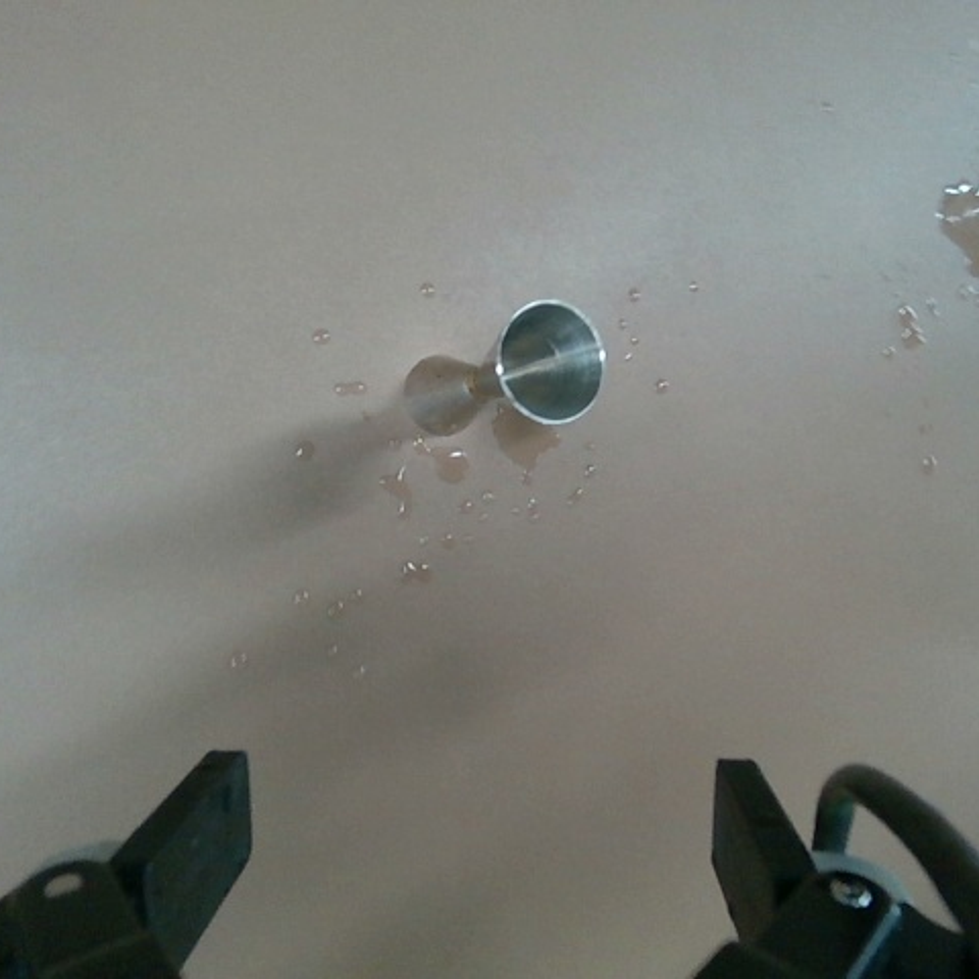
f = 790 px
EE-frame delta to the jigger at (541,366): Right by 1 centimetre; up by 10 centimetres; forward by 17 centimetres.
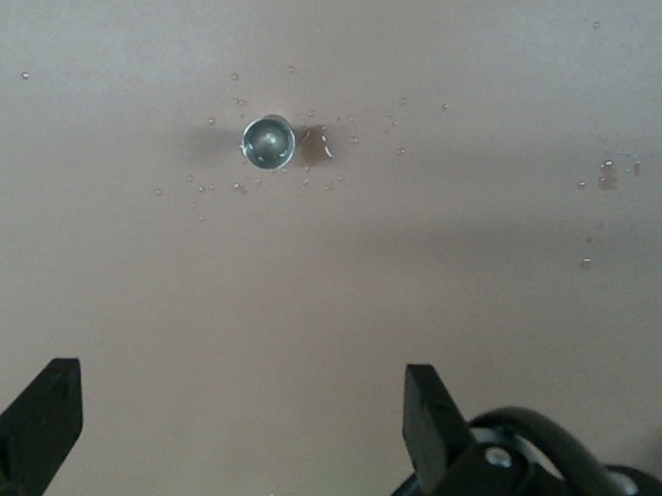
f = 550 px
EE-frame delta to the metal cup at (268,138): Right by 0 centimetres; up by 7 centimetres; forward by 36 centimetres.
